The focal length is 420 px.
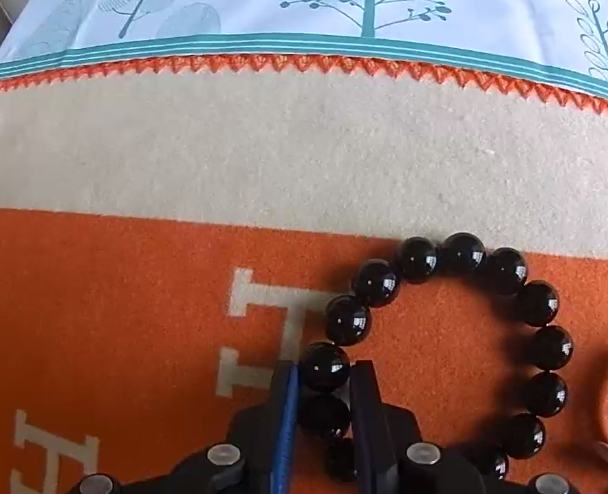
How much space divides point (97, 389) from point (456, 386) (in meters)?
0.13

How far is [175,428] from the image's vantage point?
131 mm

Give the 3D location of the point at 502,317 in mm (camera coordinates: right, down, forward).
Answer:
(67, 24, 130)

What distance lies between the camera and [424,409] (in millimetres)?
125

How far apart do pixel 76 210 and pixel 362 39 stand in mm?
144

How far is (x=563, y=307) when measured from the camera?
5.06 inches

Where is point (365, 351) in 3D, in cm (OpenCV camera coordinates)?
(2.0, 3.4, 13.2)

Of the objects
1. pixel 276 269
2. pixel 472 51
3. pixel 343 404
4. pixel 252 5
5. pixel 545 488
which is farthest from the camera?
pixel 252 5

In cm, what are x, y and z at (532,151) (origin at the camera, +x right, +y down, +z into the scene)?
(9.0, -3.8, 14.7)

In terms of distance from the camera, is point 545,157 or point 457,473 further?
point 545,157

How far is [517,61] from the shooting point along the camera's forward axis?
16.2 centimetres

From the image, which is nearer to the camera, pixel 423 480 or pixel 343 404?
pixel 423 480

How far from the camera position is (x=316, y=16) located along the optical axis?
7.02 inches

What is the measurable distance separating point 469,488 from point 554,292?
0.08 meters

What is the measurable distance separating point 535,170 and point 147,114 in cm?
16.2

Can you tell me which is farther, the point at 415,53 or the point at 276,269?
the point at 415,53

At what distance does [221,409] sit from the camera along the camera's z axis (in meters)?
0.13

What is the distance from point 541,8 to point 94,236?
24.3 cm

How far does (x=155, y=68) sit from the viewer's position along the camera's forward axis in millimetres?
176

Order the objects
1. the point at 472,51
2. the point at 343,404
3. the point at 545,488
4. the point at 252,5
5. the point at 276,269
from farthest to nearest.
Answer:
the point at 252,5, the point at 472,51, the point at 276,269, the point at 343,404, the point at 545,488

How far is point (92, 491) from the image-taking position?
63mm

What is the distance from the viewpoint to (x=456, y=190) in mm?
146

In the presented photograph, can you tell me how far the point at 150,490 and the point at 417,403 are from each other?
88 millimetres
